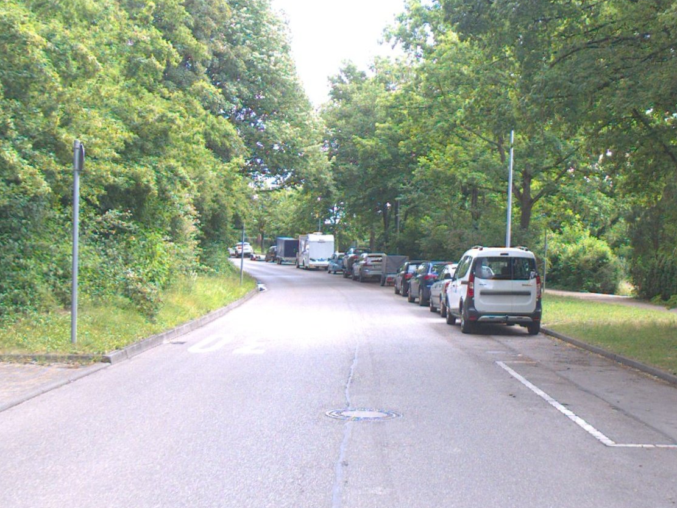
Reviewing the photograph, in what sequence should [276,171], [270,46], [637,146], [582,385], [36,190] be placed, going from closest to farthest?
[582,385], [36,190], [637,146], [270,46], [276,171]

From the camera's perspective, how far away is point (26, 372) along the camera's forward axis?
1257 centimetres

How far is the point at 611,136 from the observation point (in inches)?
782

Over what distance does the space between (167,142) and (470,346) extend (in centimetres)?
845

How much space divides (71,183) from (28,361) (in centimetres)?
476

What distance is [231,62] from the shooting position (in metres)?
46.5

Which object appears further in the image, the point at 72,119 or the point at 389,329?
the point at 389,329

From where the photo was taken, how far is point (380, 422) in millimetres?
9327

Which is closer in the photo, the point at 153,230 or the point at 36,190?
the point at 36,190

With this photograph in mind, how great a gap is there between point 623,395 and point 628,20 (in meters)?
5.75

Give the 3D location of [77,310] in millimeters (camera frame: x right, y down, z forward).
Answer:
(-3741, 778, 14336)

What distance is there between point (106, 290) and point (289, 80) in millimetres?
30027

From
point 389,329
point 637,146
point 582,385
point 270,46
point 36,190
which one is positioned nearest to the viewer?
point 582,385

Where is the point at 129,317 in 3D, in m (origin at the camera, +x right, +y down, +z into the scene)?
(-3.65, 1.06, 17.42)

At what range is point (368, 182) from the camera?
6480 cm

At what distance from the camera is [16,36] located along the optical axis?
1467cm

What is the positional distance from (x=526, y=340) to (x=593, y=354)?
275 cm

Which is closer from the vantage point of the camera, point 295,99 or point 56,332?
point 56,332

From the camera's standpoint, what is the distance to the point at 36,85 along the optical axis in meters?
16.8

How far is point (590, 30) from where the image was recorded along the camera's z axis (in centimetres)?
1745

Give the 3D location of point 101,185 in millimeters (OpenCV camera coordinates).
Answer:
(-4273, -1178, 18029)

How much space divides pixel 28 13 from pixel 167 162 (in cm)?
475

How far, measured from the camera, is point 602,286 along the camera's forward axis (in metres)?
44.6
